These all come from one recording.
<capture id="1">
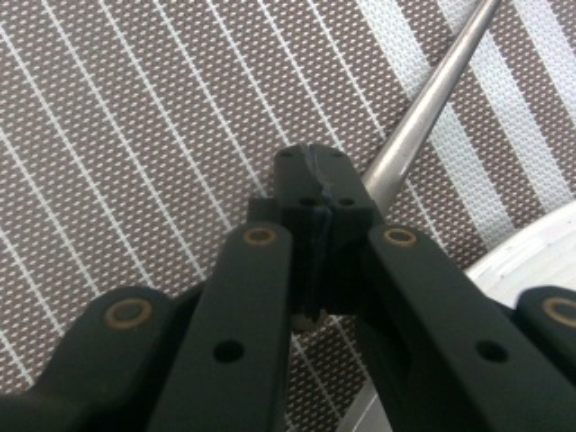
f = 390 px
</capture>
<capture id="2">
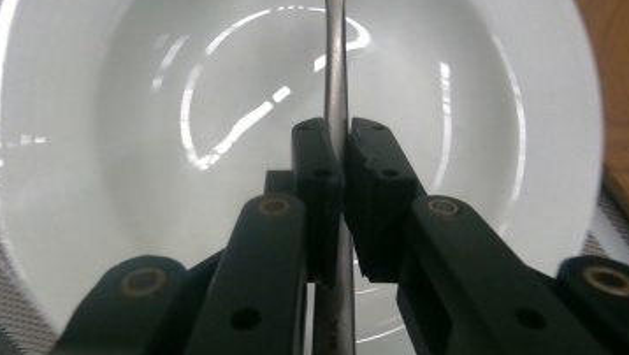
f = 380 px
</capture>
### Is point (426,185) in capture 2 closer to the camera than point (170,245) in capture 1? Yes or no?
No.

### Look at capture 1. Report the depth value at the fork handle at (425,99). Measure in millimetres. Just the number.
109

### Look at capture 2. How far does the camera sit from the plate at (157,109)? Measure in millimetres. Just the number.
146

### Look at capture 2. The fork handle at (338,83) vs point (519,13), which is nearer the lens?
fork handle at (338,83)

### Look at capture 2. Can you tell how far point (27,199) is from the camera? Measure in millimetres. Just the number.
119

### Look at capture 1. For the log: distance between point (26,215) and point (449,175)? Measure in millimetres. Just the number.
112

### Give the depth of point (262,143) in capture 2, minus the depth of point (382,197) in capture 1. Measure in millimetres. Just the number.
54

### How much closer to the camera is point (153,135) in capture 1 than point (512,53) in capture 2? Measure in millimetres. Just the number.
53

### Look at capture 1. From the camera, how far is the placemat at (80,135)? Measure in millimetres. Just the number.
96

